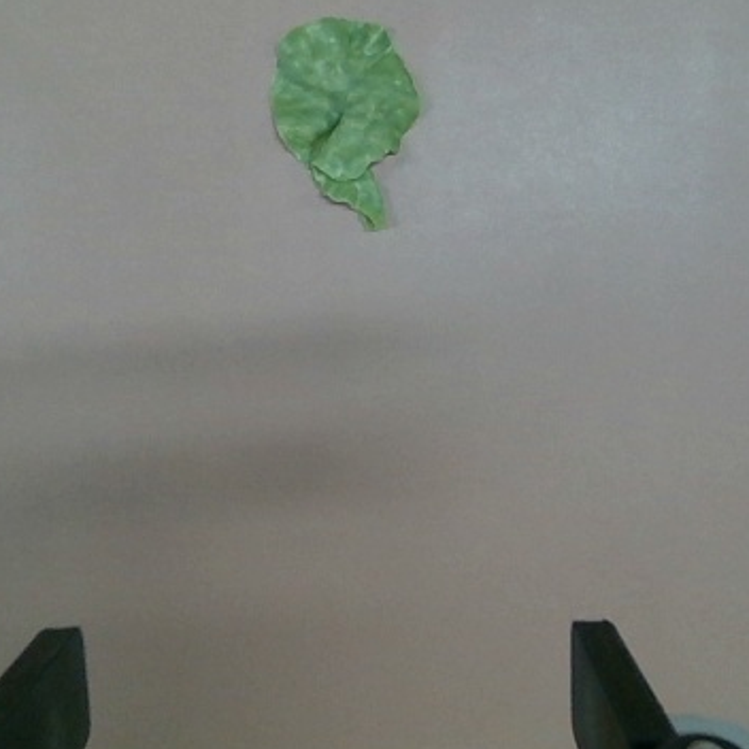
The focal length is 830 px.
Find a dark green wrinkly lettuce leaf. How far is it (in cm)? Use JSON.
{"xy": [343, 111], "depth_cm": 58.0}
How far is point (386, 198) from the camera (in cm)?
59.0
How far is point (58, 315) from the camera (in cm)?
61.1
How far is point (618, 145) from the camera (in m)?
0.578
